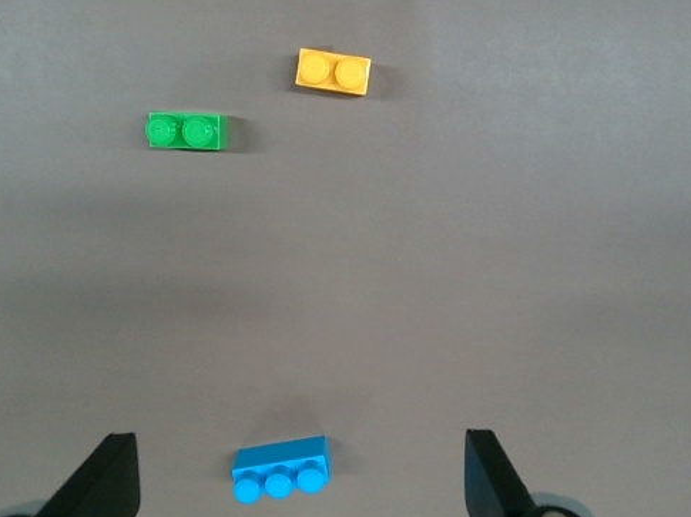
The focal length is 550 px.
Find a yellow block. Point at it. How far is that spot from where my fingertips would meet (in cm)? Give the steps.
Where the fingertips would meet: at (304, 441), depth ≈ 16.4 cm
Yellow block: at (332, 73), depth ≈ 47.6 cm
Ahead = object depth - fingertip depth = 47.6 - 16.4 = 31.2 cm
Right of the fingertips ≈ 0.5 cm
Down from the fingertips ≈ -20.0 cm
Total distance = √(ahead² + right² + down²) = √(31.2² + 0.5² + (-20.0)²) = 37.1 cm
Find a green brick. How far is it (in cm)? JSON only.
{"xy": [187, 131], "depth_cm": 47.5}
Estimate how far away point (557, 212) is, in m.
0.536
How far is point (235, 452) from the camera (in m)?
0.585
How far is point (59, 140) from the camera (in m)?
0.522
